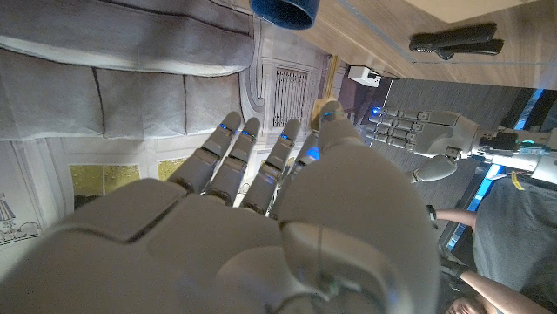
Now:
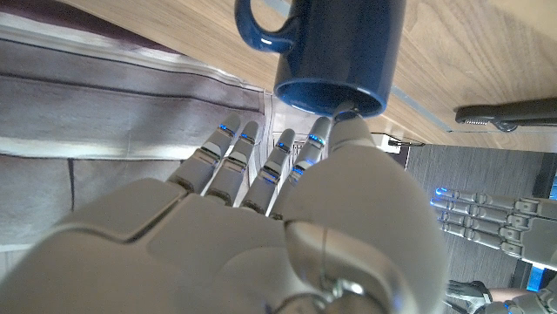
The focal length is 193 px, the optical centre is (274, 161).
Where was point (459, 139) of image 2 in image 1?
[425, 72]
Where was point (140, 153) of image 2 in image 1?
[149, 66]
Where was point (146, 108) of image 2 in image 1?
[149, 25]
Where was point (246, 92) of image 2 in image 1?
[237, 15]
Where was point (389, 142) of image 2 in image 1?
[369, 75]
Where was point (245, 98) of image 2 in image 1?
[236, 20]
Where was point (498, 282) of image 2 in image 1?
[448, 204]
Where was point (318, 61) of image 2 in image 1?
out of view
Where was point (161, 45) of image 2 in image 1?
out of view
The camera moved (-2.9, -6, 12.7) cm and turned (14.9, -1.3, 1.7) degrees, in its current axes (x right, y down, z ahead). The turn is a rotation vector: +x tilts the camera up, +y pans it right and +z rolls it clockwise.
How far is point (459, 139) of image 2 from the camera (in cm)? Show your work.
Same point in image 1: (425, 72)
Lens distortion: small, but non-square pixels can throw off triangulation
Depth by eye ≈ 58.3 cm
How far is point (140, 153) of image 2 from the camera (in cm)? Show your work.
Same point in image 1: (149, 66)
Lens distortion: small, but non-square pixels can throw off triangulation
Depth by eye ≈ 38.1 cm
